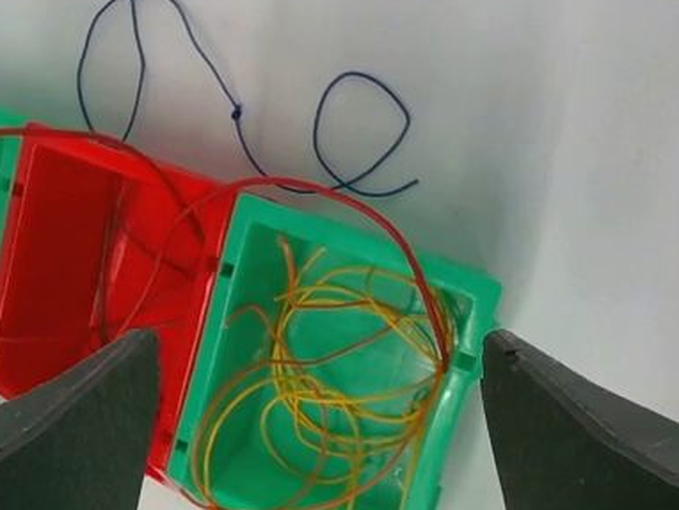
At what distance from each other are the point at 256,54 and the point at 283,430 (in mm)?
212

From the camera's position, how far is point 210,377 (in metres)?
0.321

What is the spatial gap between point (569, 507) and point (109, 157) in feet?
0.931

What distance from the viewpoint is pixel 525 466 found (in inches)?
4.59

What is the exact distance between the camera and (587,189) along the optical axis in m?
0.339

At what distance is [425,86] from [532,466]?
10.81 inches

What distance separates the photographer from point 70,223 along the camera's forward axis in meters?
0.380

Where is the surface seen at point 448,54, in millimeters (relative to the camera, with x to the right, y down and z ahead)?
(55, -101, 353)

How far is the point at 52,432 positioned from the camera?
0.090 m

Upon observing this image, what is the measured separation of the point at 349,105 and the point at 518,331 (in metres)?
0.147

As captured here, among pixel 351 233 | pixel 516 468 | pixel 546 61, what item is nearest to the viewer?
pixel 516 468

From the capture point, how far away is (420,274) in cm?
28.6

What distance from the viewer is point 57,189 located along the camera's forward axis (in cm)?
36.2

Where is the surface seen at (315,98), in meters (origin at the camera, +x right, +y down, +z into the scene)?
(-0.013, -0.084, 0.377)

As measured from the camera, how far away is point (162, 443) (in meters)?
0.335

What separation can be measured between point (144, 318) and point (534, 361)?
0.336m

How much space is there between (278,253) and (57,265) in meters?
0.130

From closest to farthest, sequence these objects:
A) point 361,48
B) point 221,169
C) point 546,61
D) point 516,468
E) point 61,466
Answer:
point 61,466
point 516,468
point 546,61
point 361,48
point 221,169

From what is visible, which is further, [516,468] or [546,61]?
[546,61]

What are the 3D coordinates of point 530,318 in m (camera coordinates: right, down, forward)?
(0.096, 0.032, 0.353)

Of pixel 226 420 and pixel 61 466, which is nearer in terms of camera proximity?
pixel 61 466

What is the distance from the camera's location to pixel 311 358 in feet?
1.258

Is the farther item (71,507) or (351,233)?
(351,233)
